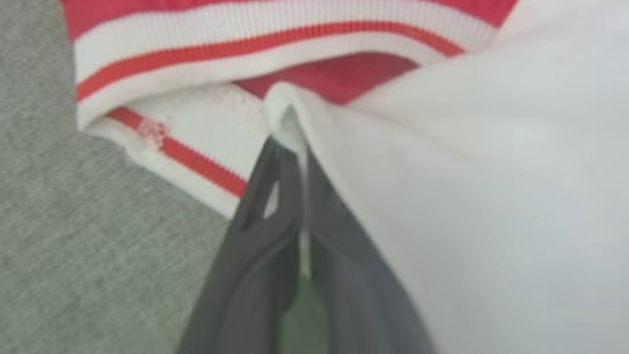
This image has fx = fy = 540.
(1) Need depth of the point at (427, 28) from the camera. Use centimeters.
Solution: 10.5 cm from the camera.
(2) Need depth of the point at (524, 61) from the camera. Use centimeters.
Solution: 10.0 cm from the camera.
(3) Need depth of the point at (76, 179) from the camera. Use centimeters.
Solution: 12.0 cm from the camera.
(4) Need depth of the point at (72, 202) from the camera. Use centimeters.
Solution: 11.9 cm from the camera.
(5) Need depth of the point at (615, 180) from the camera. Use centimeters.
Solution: 9.6 cm from the camera.
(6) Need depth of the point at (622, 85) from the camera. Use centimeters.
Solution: 9.7 cm from the camera.
